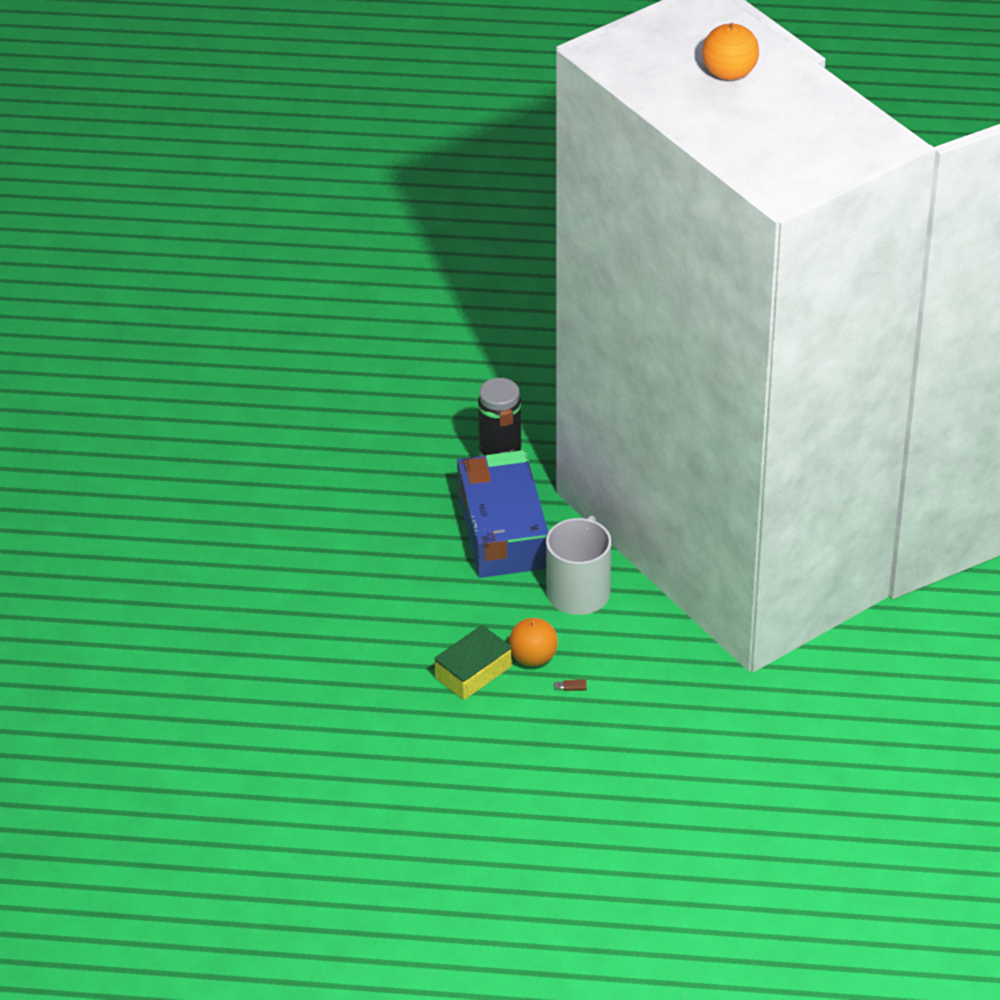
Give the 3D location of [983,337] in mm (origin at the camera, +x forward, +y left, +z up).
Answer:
(3989, -617, 207)

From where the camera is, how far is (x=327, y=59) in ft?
16.978

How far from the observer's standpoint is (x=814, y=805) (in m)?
3.990

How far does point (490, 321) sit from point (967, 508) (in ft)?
2.792

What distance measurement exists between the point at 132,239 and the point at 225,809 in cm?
118.0

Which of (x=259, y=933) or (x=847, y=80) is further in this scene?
(x=847, y=80)

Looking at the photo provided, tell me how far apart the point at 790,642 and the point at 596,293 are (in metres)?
0.539

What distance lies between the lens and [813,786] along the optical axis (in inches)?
158.01

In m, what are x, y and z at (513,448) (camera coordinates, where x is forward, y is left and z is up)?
(4.393, -0.019, 0.072)

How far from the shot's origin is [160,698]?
4.138 metres

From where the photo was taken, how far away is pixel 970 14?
5.246 meters

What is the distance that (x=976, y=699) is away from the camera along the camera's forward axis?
13.515ft

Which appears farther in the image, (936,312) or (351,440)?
(351,440)

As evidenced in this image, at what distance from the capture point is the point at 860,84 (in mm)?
5107

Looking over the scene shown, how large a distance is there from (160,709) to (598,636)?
594mm

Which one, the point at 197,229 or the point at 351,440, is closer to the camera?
the point at 351,440

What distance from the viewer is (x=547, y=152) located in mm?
4985
